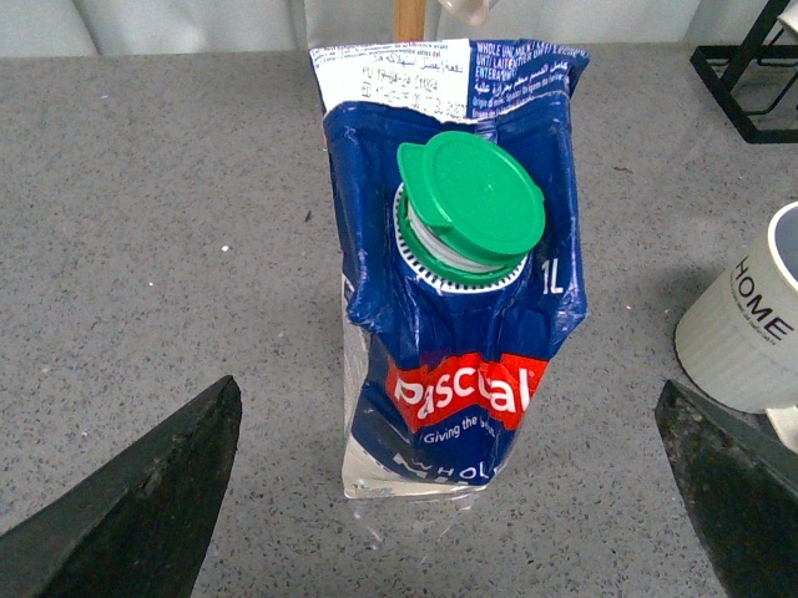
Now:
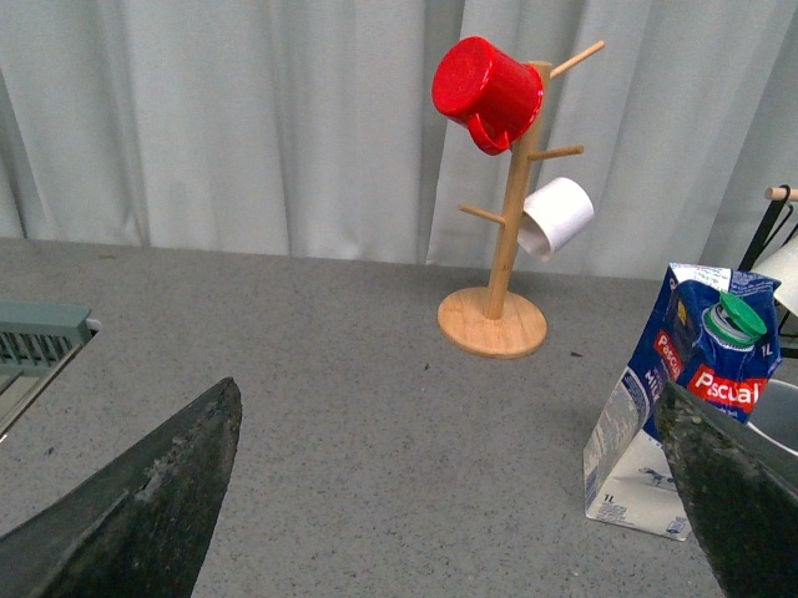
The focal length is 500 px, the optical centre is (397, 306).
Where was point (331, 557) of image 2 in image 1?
hidden
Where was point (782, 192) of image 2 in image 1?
out of view
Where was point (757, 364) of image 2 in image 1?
moved
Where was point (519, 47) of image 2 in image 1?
out of view
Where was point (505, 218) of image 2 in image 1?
out of view
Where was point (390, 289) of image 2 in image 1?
[255, 95]
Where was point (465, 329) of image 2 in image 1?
hidden
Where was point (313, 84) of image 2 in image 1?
out of view
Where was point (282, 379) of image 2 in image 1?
[85, 268]
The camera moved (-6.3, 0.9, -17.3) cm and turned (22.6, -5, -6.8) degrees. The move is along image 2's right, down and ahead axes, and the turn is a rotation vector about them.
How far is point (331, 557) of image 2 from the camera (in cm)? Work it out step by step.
Match in image 1: hidden, so can't triangulate
Depth by eye ≈ 35.1 cm
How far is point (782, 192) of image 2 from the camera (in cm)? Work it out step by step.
Match in image 1: out of view, so can't triangulate
Depth by eye ≈ 52.0 cm
